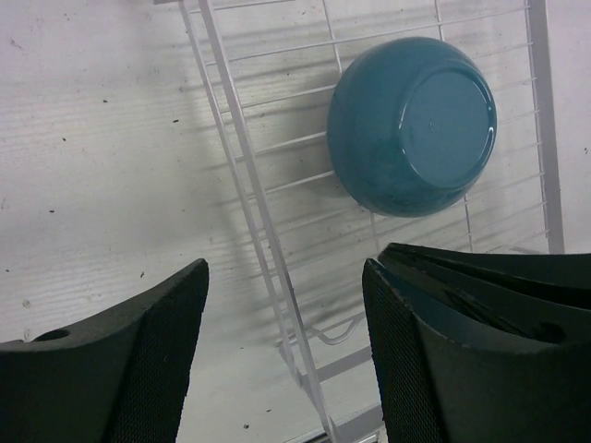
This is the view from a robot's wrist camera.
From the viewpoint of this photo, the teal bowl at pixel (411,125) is 20 cm away.
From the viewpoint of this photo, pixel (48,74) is 21 cm away.
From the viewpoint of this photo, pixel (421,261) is 17 cm away.
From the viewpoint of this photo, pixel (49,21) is 20 cm away.
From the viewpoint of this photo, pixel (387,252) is 19 cm away.
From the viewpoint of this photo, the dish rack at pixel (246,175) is 26 cm away.
